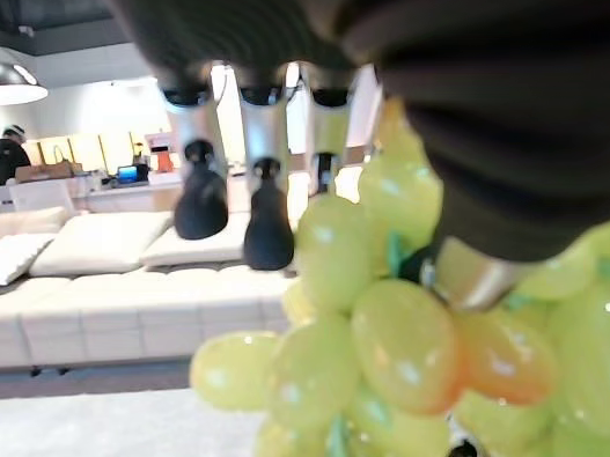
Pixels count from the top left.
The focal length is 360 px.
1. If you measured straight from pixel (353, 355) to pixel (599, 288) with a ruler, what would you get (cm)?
7.3 cm.
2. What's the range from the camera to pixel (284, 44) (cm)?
8.1 cm.
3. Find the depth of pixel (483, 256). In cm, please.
7.4 cm.
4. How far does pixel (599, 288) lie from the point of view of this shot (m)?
0.102 m.
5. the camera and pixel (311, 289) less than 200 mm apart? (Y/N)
Y.
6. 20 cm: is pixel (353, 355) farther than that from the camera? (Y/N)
N.
